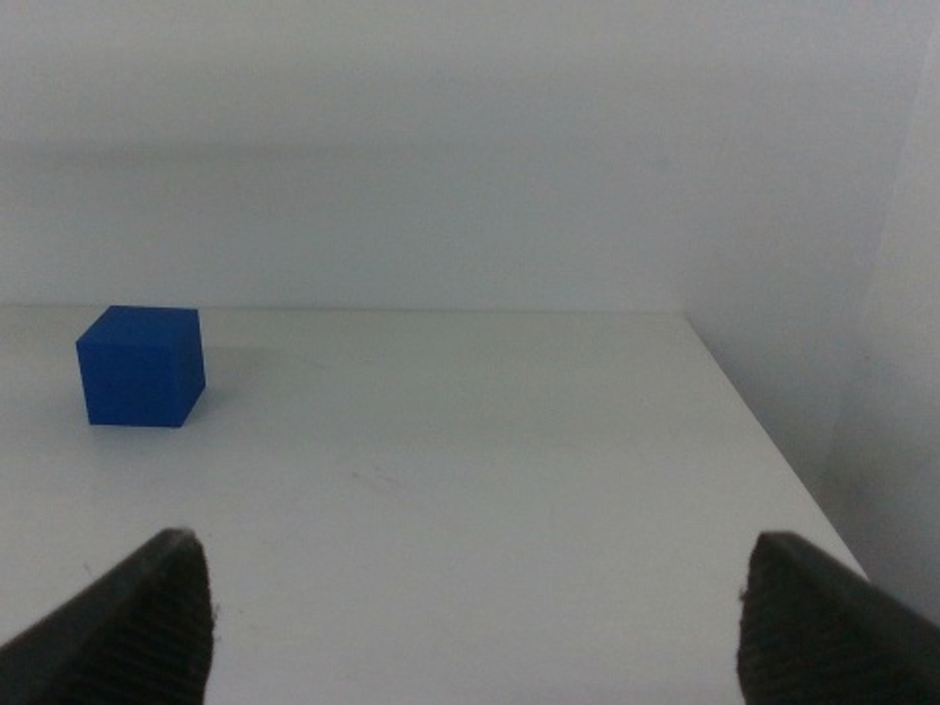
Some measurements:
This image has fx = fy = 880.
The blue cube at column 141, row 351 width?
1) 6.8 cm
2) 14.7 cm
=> 1)
